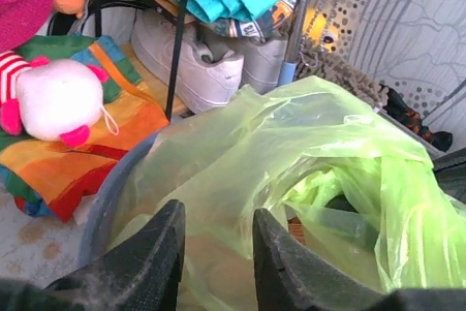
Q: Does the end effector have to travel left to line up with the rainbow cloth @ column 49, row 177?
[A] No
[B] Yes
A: B
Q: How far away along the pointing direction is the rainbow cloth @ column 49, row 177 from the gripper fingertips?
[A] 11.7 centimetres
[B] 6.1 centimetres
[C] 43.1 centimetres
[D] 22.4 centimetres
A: D
